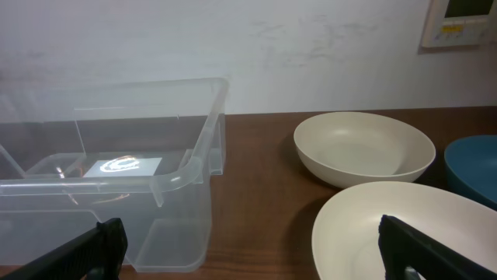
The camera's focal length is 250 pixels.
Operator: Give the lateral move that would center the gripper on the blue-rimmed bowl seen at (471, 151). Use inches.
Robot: Right: 12.9 inches.
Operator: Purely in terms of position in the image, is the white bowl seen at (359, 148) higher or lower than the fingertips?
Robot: Higher.
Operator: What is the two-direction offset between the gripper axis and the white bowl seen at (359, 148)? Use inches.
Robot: Right: 7.9 inches, then down: 5.1 inches.
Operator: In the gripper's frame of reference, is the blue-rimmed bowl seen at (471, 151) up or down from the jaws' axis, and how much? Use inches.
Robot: Down: 3.8 inches.
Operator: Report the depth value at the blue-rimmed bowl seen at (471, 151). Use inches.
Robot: Roughly 14.4 inches.
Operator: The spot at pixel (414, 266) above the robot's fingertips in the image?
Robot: No.
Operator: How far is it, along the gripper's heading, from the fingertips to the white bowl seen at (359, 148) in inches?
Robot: Roughly 13.1 inches.
